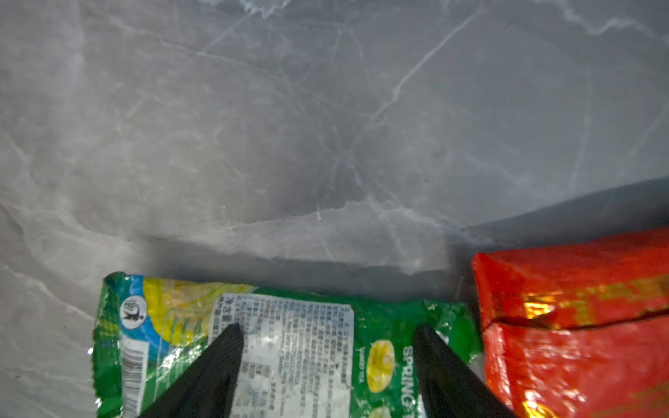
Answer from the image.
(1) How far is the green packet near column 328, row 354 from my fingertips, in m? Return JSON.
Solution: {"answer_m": 0.006}
